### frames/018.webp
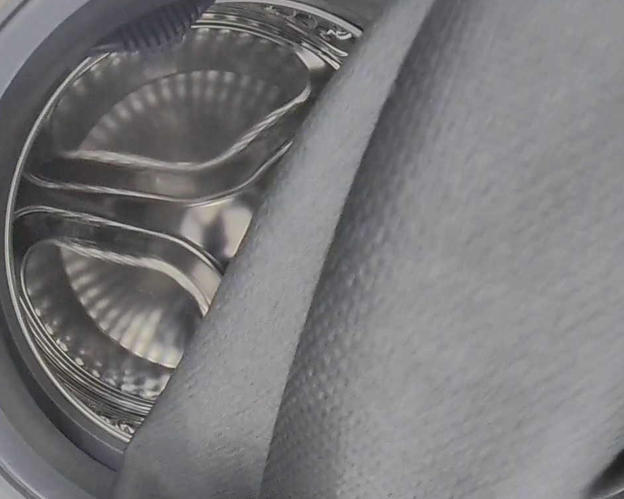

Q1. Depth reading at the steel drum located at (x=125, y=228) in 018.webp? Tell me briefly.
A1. The camera is 0.38 metres from the steel drum located at (x=125, y=228) in 018.webp.

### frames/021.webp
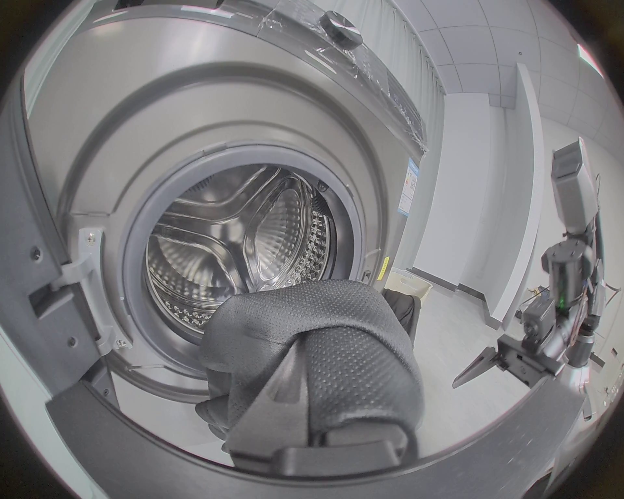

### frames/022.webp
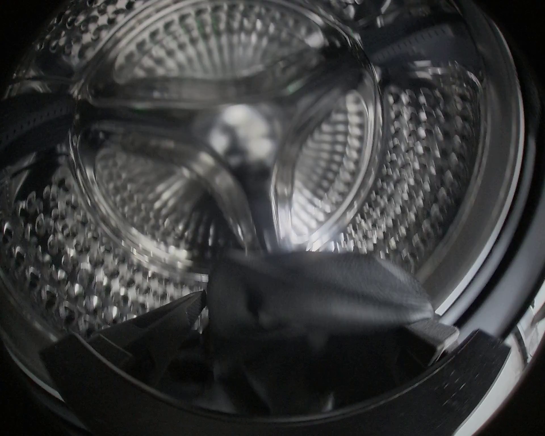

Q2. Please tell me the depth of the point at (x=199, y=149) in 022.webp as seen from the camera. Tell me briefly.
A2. Estimated at 0.16 metres.

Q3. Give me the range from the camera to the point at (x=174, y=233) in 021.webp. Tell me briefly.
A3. Roughly 0.34 metres.

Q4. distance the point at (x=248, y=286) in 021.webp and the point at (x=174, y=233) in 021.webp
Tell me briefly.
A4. Roughly 0.27 metres in a straight line.

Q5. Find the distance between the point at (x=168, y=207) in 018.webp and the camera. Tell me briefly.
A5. Close to 0.39 metres.

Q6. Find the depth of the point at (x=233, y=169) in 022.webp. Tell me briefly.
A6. Approximately 0.18 metres.

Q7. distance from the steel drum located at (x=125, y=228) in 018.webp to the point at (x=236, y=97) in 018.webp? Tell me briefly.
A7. They're about 0.19 metres apart.

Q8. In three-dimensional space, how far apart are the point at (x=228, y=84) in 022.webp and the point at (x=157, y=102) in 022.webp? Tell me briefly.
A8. 0.09 metres or so.

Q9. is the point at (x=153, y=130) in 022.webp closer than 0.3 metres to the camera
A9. yes

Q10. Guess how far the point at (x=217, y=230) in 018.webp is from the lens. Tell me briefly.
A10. I'd say 0.42 metres.

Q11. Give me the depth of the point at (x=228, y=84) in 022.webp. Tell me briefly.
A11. 0.13 metres.

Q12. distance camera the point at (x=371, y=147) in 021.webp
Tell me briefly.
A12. Close to 0.21 metres.

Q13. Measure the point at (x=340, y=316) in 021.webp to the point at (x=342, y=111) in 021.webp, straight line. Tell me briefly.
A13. Around 0.22 metres, point to point.

